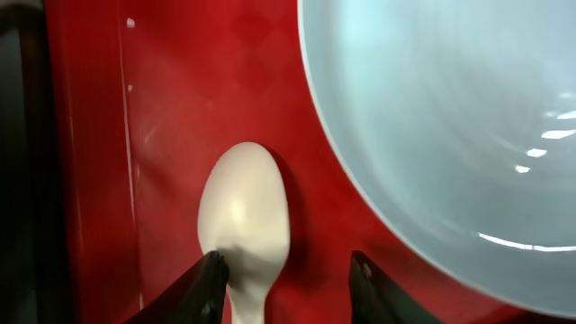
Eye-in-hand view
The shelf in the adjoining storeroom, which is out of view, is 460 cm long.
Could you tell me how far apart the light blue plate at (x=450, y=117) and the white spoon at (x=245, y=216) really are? About 8.0 centimeters.
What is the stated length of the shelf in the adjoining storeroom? The shelf is stated to be 460 cm long.
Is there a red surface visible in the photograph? Yes, a red surface is visible.
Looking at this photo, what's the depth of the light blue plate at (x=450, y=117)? About 10.5 centimeters.
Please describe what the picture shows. The picture shows two dark gripper fingertips at the lower edge, above a red surface holding a pale spoon and a light-coloured, rounded dish.
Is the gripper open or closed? It is open.
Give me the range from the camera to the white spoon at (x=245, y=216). About 9.2 centimeters.
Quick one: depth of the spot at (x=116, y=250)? About 10.2 centimeters.
